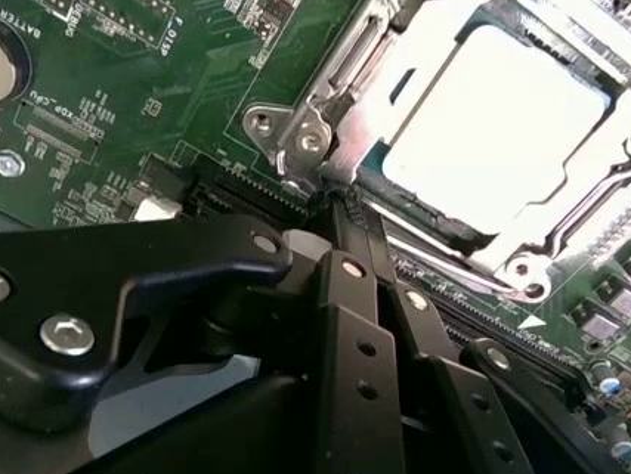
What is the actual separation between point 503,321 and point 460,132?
0.225 feet

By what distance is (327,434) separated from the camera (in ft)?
0.235

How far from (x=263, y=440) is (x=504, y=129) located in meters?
0.100

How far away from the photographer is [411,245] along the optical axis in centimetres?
16.6

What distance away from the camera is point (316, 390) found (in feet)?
0.270

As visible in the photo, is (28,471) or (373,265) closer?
(28,471)

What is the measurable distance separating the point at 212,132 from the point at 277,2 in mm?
36

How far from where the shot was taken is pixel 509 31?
13.5 centimetres

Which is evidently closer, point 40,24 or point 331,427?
point 331,427

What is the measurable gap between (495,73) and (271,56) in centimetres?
5.3

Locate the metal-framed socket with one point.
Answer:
[319,111]

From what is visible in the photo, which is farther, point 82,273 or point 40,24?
point 40,24

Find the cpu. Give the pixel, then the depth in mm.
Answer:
[512,124], 143 mm

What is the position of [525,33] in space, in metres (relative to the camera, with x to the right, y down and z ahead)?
(0.048, -0.047, 0.137)

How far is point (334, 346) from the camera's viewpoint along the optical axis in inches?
3.54

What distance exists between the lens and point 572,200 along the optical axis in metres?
0.156

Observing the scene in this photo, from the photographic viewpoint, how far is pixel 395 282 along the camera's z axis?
0.128m

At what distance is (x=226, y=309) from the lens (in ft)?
0.352

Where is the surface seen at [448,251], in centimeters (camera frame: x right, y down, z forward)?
(3.7, 0.4, 16.4)
